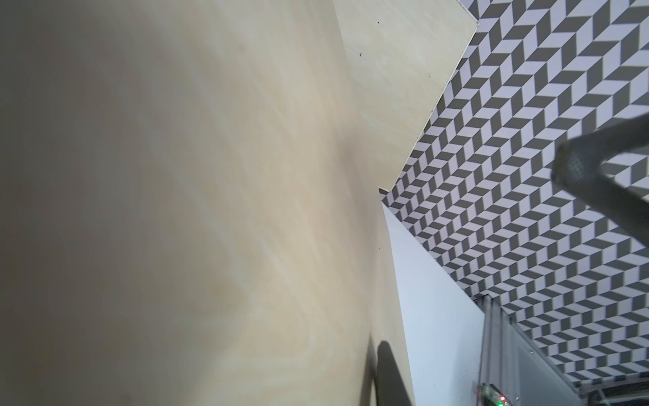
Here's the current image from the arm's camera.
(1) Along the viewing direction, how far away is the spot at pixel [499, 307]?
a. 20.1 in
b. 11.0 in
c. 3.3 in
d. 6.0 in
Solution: a.
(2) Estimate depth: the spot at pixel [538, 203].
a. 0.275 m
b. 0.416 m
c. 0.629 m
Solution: b.
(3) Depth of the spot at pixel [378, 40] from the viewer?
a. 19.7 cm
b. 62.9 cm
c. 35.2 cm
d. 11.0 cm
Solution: c.
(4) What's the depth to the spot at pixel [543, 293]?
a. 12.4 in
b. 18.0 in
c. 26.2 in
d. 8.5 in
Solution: b.
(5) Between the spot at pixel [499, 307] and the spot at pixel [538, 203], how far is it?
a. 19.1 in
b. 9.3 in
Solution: b.
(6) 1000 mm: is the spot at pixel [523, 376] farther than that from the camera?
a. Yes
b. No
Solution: b.
